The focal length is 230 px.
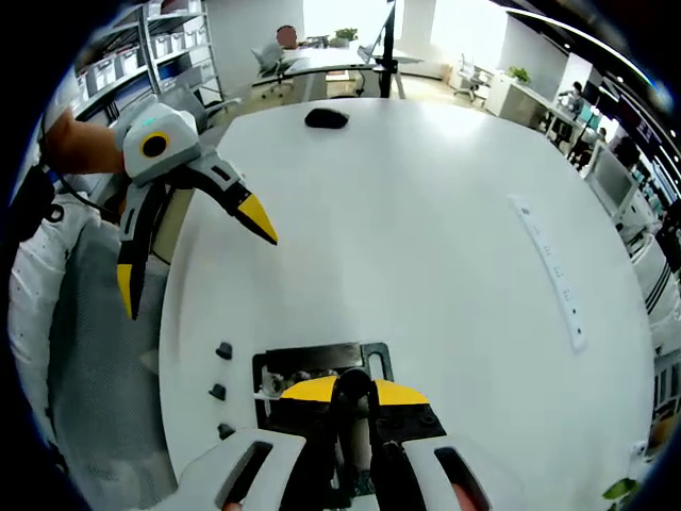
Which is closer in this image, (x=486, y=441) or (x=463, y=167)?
(x=486, y=441)

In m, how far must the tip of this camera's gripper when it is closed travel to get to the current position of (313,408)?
0.058

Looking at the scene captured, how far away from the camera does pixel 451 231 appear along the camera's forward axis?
28.8 cm

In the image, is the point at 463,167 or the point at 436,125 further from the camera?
the point at 436,125

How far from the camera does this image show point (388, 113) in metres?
0.465

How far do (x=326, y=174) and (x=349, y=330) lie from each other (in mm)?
247

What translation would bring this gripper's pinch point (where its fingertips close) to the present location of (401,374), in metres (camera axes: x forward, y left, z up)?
(0.080, -0.047, -0.040)

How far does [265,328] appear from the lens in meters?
0.225

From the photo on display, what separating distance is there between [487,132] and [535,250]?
0.418m

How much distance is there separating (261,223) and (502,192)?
0.413 metres

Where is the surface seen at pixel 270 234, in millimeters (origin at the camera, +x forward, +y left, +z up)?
(190, 71, 34)

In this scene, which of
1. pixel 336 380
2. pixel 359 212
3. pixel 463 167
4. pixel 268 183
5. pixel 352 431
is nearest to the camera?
pixel 336 380

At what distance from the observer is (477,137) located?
0.437 m

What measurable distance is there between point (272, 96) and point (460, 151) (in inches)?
128.41

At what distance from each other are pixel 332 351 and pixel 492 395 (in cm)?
18.8

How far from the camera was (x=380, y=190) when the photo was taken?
32.1 cm

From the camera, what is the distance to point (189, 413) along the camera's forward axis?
171 millimetres

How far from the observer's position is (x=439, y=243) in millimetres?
278

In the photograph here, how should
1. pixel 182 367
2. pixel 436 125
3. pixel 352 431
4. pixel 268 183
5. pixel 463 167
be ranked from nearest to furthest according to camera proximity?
pixel 352 431 < pixel 182 367 < pixel 268 183 < pixel 463 167 < pixel 436 125

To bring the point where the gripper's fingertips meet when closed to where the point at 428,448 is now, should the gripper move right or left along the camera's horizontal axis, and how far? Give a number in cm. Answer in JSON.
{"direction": "right", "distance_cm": 1.8}

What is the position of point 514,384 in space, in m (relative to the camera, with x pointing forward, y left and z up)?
(0.191, -0.195, -0.133)

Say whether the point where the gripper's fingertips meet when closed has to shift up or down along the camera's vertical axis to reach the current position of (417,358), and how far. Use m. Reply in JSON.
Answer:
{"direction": "down", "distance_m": 0.026}

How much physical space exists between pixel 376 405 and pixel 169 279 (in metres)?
0.319

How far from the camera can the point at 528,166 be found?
403mm

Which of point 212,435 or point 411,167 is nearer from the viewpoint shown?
point 212,435

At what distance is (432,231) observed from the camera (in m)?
0.287

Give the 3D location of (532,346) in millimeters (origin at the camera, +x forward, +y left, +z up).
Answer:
(211, -236, -96)
